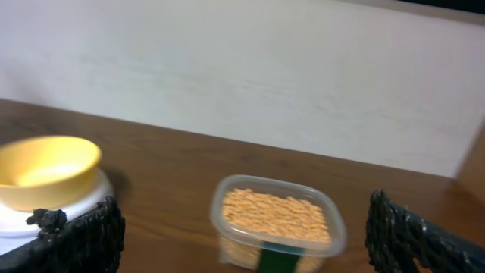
Should the arm shift up or down, in the image from its camera, to be aimed at the white scale at (19,232)? Answer: Down.
Is the pale yellow bowl at (48,163) left or right of the gripper, and by how much in millimeters? Answer: 268 mm to the left.
What is the projected distance from the fingertips to the white scale at (19,232) along the approach direction in millimeters? Answer: Roughly 124 mm.
how far do I still have to push forward to be even with the pale yellow bowl at (48,163)
Report lengths in millimeters. Answer: Roughly 217 mm.
Find the left/right offset of the white scale at (19,232) relative to the tips of the gripper. Report lengths in millimeters. Answer: 240 mm to the left.
